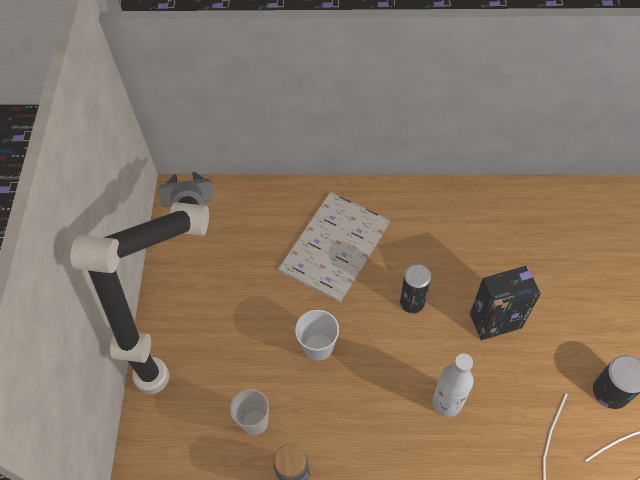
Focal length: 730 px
[request] What distance is there between the can at pixel column 618, row 382 and the jar at pixel column 291, row 463? Report lengths in centimeters. Roughly is fine.
[reply] 62 cm.
[request] depth of the cup at pixel column 250, row 411
Report lengths in centimeters. Roughly is fine.
[reply] 146 cm.
[request] What depth does the camera see the can at pixel column 618, row 382 at? Report lengths in centimeters. Roughly is fine.
[reply] 136 cm.
